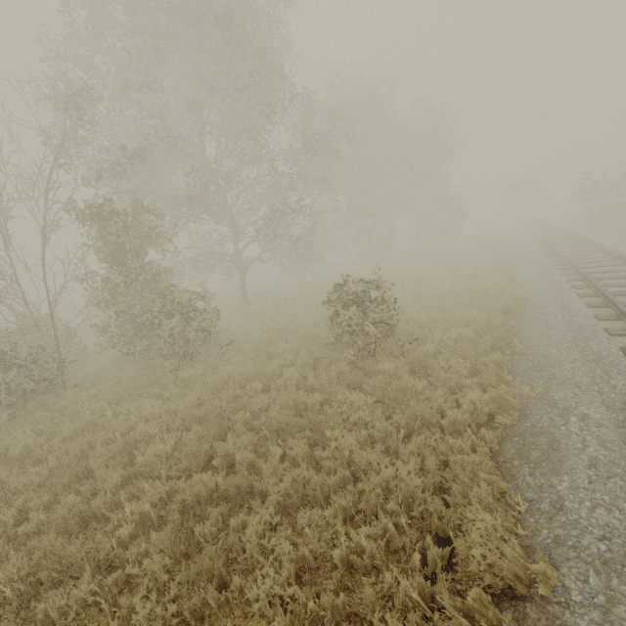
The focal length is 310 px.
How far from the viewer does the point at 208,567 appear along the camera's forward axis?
11.7ft

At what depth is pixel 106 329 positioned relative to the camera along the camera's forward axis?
439 inches

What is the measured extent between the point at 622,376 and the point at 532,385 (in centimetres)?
127

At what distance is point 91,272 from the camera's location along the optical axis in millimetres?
11023

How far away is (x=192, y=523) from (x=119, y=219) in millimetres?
9195

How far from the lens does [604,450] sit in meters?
3.95

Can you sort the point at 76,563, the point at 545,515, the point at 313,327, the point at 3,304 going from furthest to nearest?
the point at 313,327 > the point at 3,304 > the point at 76,563 > the point at 545,515

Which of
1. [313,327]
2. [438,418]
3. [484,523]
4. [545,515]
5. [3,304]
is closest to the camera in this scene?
[484,523]

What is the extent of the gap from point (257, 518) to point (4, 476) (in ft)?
16.9

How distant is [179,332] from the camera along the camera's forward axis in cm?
1002

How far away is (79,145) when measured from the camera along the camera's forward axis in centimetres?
1108

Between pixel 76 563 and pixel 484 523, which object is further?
pixel 76 563

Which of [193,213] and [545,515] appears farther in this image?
[193,213]

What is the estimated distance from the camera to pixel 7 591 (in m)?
3.70

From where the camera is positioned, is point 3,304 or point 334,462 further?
point 3,304

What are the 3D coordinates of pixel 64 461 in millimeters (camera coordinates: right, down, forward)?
(-4595, 2735, 5777)

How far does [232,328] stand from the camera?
1351 centimetres

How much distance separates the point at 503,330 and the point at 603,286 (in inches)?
185

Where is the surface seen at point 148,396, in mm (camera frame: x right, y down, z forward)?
(-4706, 2388, 8938)

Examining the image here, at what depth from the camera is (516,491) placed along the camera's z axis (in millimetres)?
3840

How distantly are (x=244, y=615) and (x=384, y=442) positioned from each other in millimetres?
3143

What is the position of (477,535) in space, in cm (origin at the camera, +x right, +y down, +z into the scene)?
(157, 212, 298)
